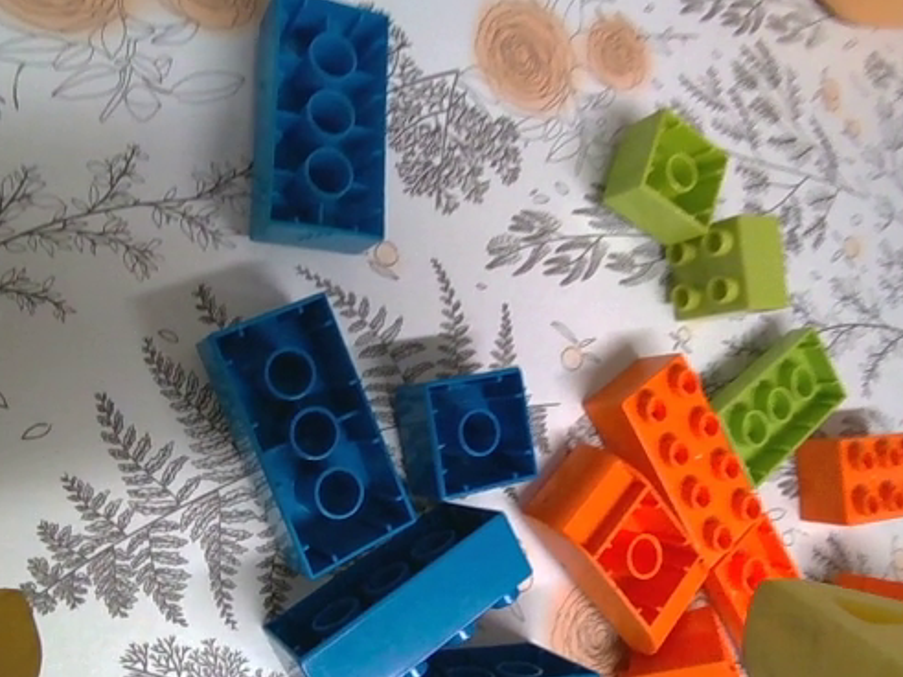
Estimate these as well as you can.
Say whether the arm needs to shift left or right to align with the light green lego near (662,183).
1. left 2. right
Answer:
2
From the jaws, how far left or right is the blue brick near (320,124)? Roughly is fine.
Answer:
left 2 cm
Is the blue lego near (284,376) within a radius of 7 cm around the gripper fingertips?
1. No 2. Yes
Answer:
1
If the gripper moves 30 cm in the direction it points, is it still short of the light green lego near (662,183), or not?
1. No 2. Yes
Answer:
1
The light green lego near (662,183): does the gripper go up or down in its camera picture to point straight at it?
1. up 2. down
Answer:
1
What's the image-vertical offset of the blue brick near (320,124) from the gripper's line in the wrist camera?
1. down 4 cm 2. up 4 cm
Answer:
2
